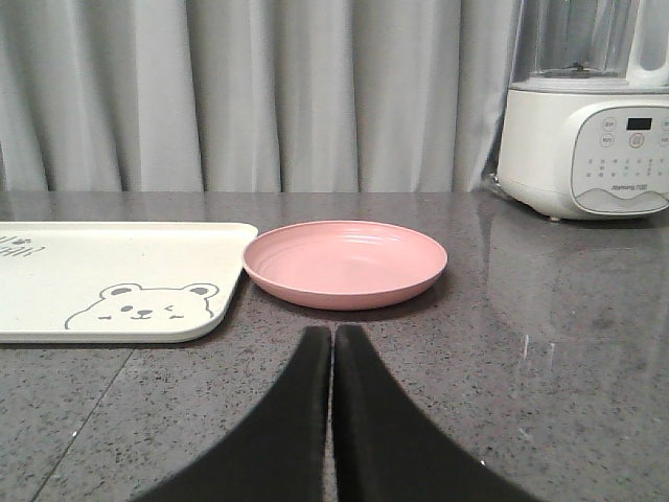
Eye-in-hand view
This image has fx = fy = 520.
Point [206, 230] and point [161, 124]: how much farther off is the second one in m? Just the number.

0.196

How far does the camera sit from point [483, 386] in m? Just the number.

0.345

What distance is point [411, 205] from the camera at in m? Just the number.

0.781

